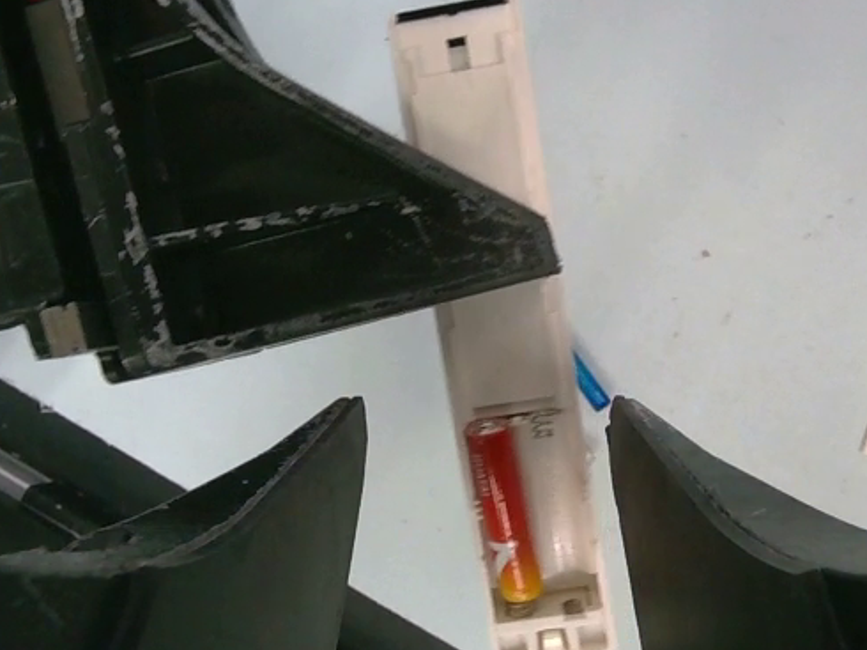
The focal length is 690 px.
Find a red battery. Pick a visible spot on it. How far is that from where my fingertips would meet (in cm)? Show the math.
Where the fingertips would meet: at (485, 414), depth ≈ 14.9 cm
Red battery: at (496, 477), depth ≈ 15.4 cm
Ahead = object depth - fingertip depth = 15.4 - 14.9 = 0.5 cm
Right of the fingertips ≈ 0.2 cm
Down from the fingertips ≈ 1.4 cm
Straight-line distance = √(ahead² + right² + down²) = √(0.5² + 0.2² + 1.4²) = 1.5 cm
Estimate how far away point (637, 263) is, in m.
0.377
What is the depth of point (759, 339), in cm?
37.0
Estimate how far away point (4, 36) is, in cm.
12.9
